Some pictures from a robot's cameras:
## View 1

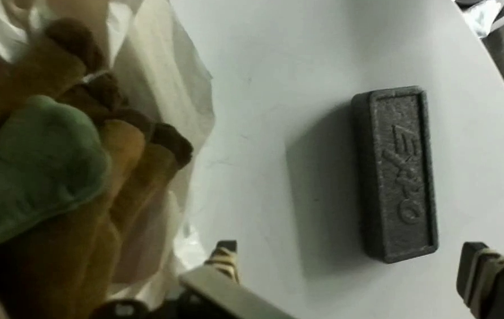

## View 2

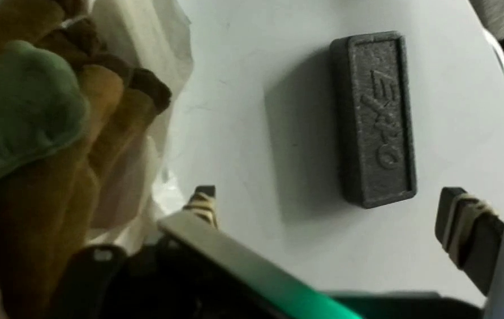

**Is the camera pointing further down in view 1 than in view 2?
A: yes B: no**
B

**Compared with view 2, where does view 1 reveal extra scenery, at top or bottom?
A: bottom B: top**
B

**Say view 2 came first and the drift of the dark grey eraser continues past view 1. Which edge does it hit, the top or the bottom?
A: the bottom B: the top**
A

